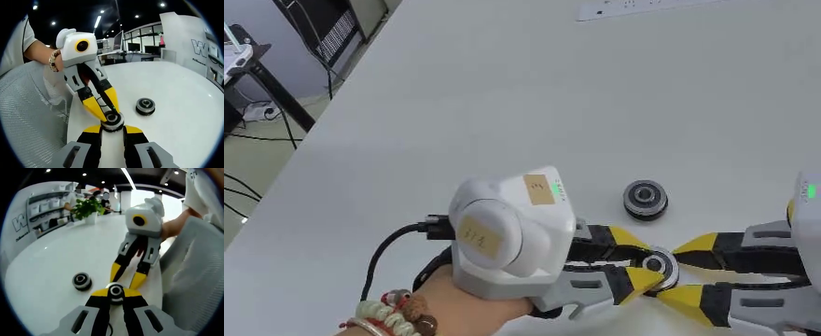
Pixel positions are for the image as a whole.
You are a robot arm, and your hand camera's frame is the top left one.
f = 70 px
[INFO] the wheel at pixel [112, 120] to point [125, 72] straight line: 33.0 centimetres
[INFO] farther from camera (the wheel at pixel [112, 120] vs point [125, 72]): point [125, 72]
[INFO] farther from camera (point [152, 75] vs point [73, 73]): point [152, 75]
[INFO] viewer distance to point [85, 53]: 12.3 centimetres
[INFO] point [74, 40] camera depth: 8.9 centimetres
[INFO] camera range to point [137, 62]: 65.6 centimetres
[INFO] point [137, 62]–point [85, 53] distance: 63.8 centimetres
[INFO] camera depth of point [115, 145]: 9.2 centimetres
